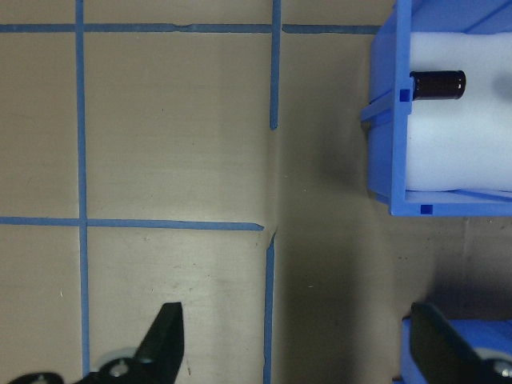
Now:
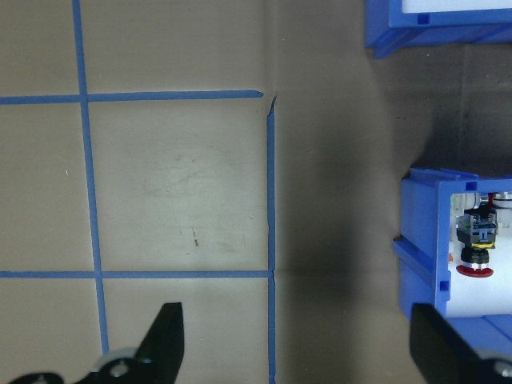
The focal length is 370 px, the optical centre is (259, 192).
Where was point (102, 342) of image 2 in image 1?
out of view
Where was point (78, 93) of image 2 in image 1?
[77, 217]
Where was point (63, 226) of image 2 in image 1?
[54, 347]
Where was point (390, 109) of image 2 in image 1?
[392, 248]
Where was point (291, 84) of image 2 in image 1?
[292, 219]
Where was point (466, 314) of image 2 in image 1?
out of view
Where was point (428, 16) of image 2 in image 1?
[431, 207]
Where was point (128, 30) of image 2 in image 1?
[132, 160]
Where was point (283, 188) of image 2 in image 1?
[281, 321]
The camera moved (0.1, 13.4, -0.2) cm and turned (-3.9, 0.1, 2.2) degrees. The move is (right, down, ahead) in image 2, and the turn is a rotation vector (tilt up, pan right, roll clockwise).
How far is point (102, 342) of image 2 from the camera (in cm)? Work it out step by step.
Same point in image 1: out of view, so can't triangulate
Estimated depth ≈ 52.2 cm
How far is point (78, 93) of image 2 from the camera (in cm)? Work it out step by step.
Same point in image 1: (77, 217)
Lens distortion: small
Corrected for the turn = (77, 217) rotated by (3.9, -0.1, -2.2) degrees = (77, 199)
Parallax in y = 199 - 93 = 106 px
Pixels from centre = 199 - 192 = 7 px
Depth = (focal length * move down - pixels from centre * move ahead) / parallax = (370 * 13.4 - 7 * (-0.2)) / 106 = (4958 - (-1.4)) / 106 = 4959.4 / 106 = 46.8 cm
